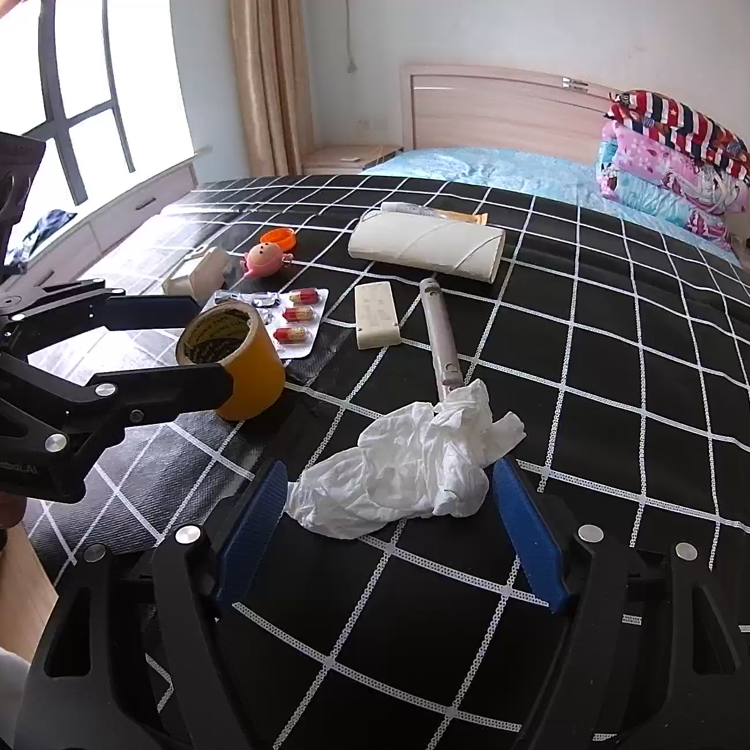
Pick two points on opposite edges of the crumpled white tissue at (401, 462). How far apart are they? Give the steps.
Real size ≈ 4.1 cm
Endpoints: (385, 415), (421, 517)
Size in pixels = sqrt((421 - 385)^2 + (517 - 415)^2) = 108 px
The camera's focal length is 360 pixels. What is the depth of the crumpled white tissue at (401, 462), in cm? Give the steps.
Distance = focal length * real size / size in pixels = 360 * 4.1 / 108 = 13.7 cm
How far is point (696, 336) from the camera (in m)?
0.177
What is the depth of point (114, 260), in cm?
33.5
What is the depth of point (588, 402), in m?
0.157
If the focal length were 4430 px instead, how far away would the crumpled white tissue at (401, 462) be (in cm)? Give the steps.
Distance = focal length * real size / size in pixels = 4430 * 4.1 / 108 = 168.2 cm
